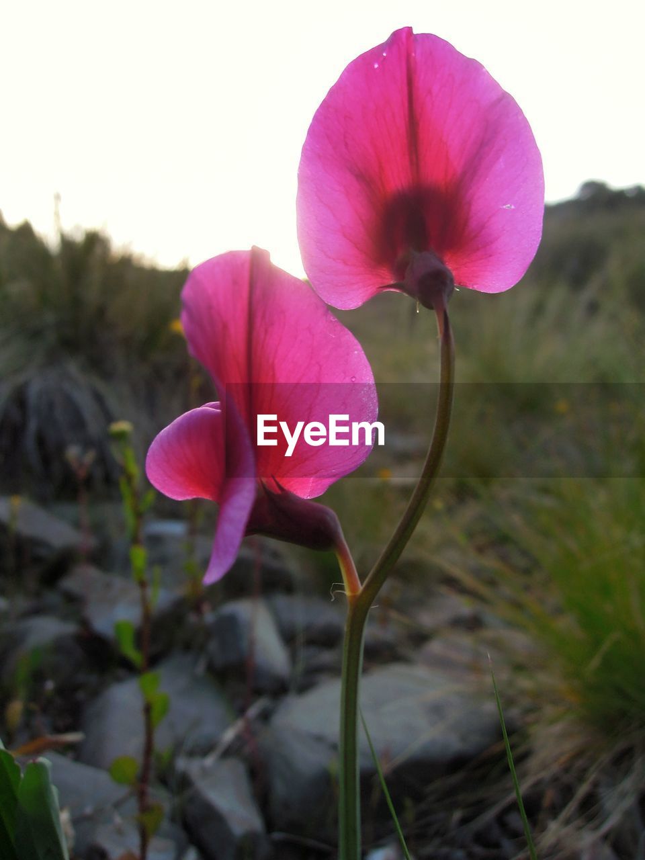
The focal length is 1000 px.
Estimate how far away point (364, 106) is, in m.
0.10
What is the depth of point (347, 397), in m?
0.10
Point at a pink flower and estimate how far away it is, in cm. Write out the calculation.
Pixel: (249, 383)
Opposite edges: (224, 574), (265, 251)
Apparent span = √((265 - 224)² + (574 - 251)²) = 326 px
Actual span ≈ 3.3 cm
Distance = focal length · actual span / apparent span = 1000 · 3.3 / 326 = 10.1 cm
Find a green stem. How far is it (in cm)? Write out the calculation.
Pixel: (426, 472)
Opposite edges: (370, 604), (447, 312)
Apparent span = √((447 - 370)² + (604 - 312)²) = 302 px
Actual span ≈ 3.1 cm
Distance = focal length · actual span / apparent span = 1000 · 3.1 / 302 = 10.3 cm
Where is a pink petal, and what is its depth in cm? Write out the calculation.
Pixel: (416, 175)
Opposite edges: (338, 306), (481, 66)
Apparent span = √((481 - 338)² + (306 - 66)²) = 279 px
Actual span ≈ 3.0 cm
Distance = focal length · actual span / apparent span = 1000 · 3.0 / 279 = 10.8 cm
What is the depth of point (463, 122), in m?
0.10
